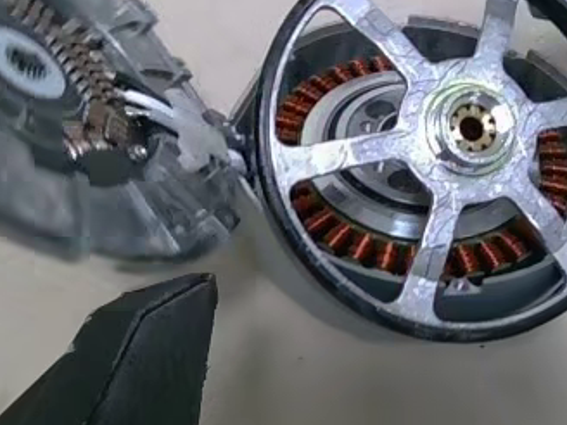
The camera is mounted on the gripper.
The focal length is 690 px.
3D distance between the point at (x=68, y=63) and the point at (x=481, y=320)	9 cm
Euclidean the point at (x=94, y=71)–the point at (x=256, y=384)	7 cm
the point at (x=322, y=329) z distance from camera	16 cm
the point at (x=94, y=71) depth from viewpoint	12 cm
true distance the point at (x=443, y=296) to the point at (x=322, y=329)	4 cm
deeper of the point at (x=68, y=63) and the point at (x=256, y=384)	the point at (x=256, y=384)
